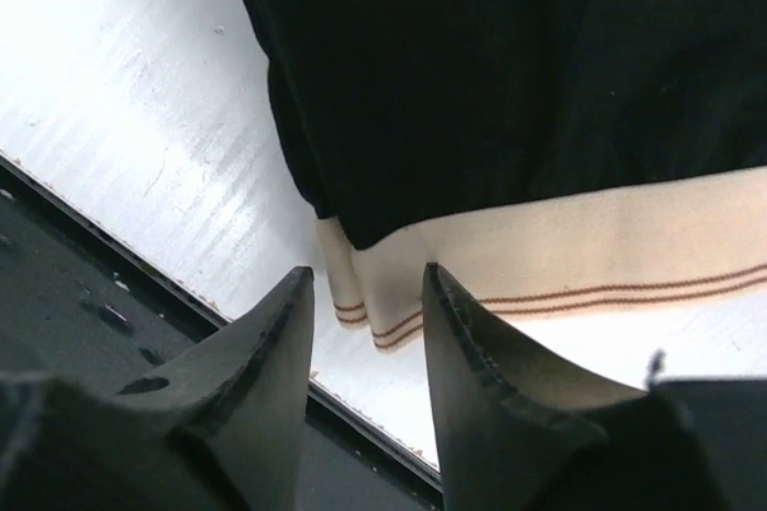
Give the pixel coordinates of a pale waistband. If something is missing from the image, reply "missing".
[622, 237]
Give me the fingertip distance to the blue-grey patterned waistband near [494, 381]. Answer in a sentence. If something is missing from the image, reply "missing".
missing
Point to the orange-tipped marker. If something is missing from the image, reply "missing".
missing
